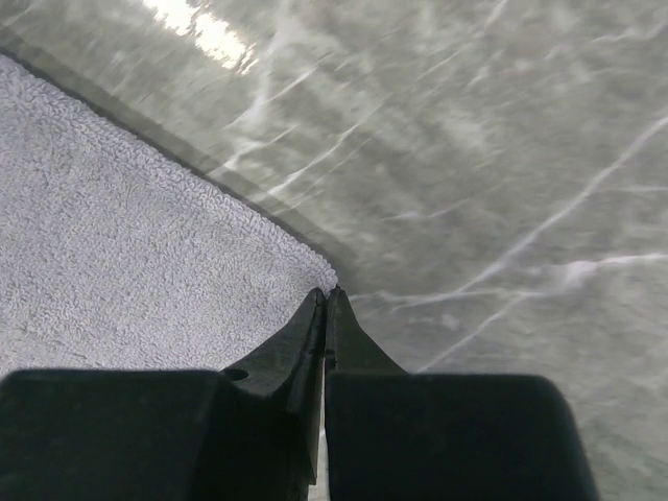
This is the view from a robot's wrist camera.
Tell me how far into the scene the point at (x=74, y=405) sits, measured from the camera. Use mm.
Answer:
roughly 32 mm
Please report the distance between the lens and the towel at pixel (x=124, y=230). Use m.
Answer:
roughly 0.141 m
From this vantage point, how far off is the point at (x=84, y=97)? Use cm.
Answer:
roughly 12.8 cm
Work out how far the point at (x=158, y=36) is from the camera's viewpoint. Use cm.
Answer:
roughly 12.5 cm
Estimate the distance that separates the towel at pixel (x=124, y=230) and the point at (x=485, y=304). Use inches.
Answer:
roughly 5.5 in
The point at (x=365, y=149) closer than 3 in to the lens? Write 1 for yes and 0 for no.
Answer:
0
